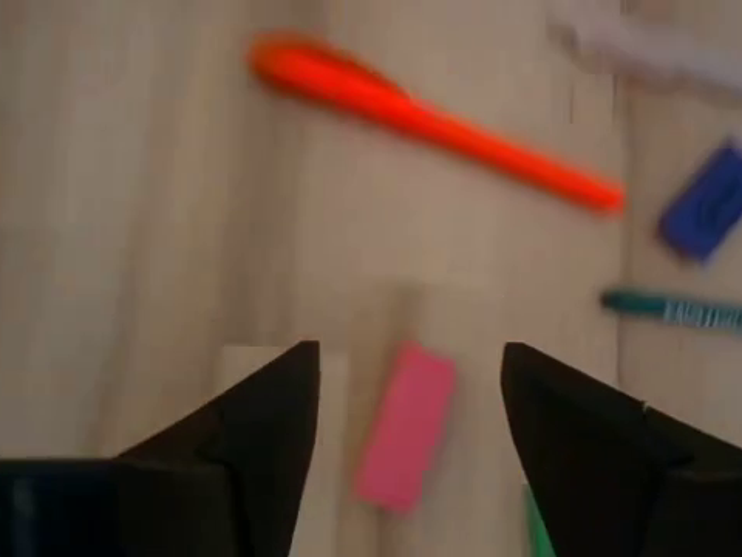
Which way is the pink eraser from the hand, and how far along each of the hand's axes? Answer: Left: 1 millimeter, down: 43 millimeters, forward: 40 millimeters.
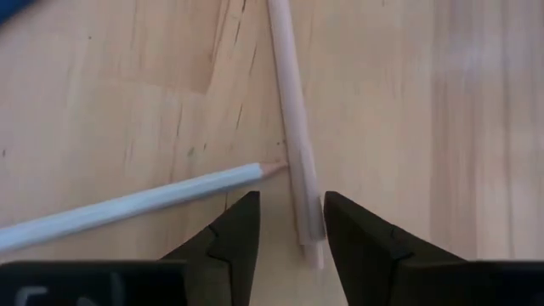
Which way is the pale beige pencil near (292, 145) from the hand, and how far along each of the hand's axes? Answer: Left: 1 millimeter, up: 19 millimeters, forward: 13 millimeters.
